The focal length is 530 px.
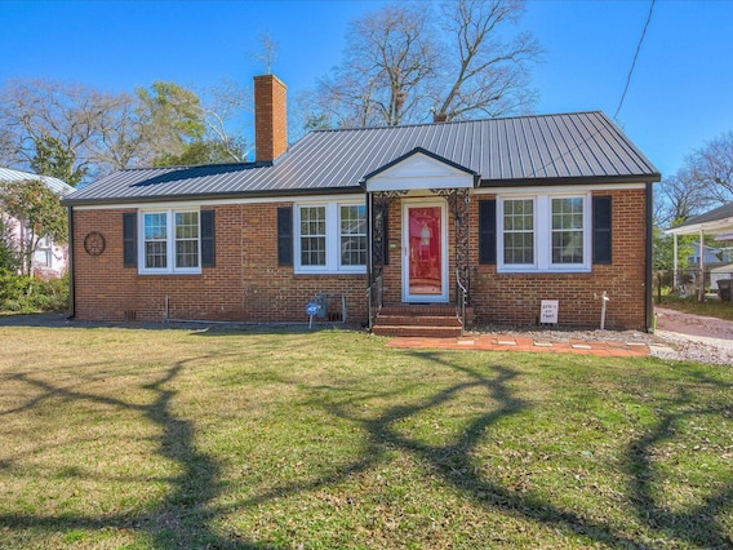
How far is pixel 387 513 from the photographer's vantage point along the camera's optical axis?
294 cm

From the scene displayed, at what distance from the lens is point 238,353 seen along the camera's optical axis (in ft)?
25.2

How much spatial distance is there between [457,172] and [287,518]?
7.80 metres

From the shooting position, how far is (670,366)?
664 cm

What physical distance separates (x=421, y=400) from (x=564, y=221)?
6656mm

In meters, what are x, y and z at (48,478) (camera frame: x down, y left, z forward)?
(1.34, 2.09, 3.43)

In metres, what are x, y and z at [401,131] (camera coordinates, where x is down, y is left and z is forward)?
(-3.94, -0.97, 14.44)

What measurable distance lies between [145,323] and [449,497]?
10.4 m

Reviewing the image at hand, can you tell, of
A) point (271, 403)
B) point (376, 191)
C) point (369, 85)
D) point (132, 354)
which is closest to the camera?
point (271, 403)

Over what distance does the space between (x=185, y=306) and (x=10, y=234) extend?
36.7ft

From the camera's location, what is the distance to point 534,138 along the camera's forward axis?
1226cm

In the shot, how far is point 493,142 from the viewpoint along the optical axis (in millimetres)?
12381

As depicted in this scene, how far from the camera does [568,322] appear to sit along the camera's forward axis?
1025cm

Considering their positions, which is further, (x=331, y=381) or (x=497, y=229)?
(x=497, y=229)

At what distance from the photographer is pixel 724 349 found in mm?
8185

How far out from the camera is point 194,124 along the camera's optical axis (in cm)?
3440

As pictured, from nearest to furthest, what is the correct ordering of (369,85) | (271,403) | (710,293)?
(271,403)
(710,293)
(369,85)

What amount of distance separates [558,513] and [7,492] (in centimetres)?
330

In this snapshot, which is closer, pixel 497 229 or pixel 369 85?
pixel 497 229

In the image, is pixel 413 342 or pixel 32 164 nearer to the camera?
pixel 413 342

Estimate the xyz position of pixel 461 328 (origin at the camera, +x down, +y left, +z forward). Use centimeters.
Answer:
(94, -167, 929)

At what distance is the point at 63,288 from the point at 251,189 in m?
9.59

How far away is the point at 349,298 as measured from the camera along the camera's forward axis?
11.2 meters
